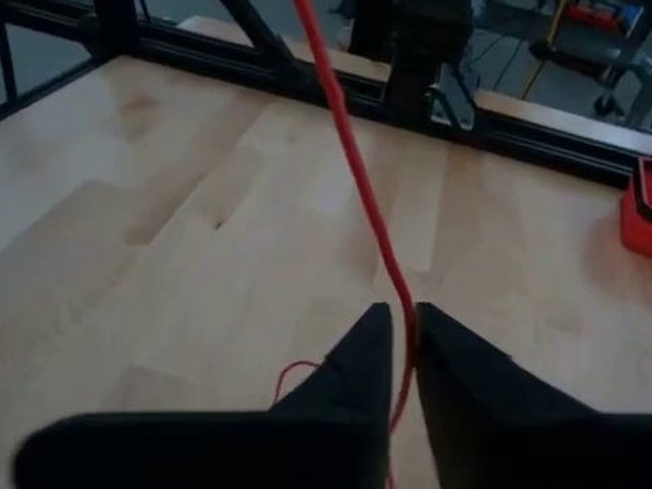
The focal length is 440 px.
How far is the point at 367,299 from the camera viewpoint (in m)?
0.33

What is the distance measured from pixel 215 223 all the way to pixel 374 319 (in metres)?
0.29

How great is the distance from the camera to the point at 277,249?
352mm

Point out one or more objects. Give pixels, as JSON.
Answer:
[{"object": "red wire", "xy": [410, 318]}]

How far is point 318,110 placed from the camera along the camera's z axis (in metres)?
0.52

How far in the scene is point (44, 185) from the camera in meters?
0.37

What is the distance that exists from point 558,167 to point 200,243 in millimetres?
403

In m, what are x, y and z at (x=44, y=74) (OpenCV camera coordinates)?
(-0.311, -0.189, 0.509)

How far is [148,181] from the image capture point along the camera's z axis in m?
0.39

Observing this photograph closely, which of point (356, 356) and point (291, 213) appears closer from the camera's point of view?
point (356, 356)

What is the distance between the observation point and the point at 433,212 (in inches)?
16.18

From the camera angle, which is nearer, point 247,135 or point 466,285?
point 466,285

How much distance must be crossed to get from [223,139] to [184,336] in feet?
0.76

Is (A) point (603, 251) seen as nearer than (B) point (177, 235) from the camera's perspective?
No

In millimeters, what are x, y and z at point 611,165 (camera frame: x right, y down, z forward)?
(336, -93, 489)

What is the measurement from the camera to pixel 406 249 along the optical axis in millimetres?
370

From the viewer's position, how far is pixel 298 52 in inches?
23.91

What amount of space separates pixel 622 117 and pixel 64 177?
2728mm
